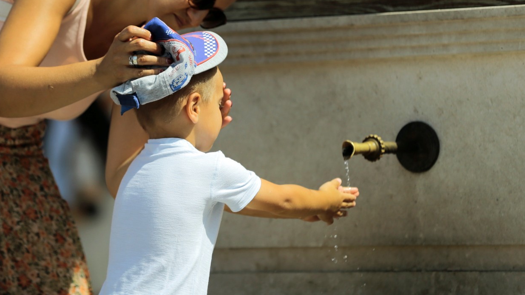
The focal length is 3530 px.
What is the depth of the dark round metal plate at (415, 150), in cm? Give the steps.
Edges: (417, 121), (417, 173)
Actual size: about 10.3 cm
Size in the image = 173 - 121 = 52 px
Depth = focal length * actual size / size in the image = 3530 * 10.3 / 52 = 699.2 cm
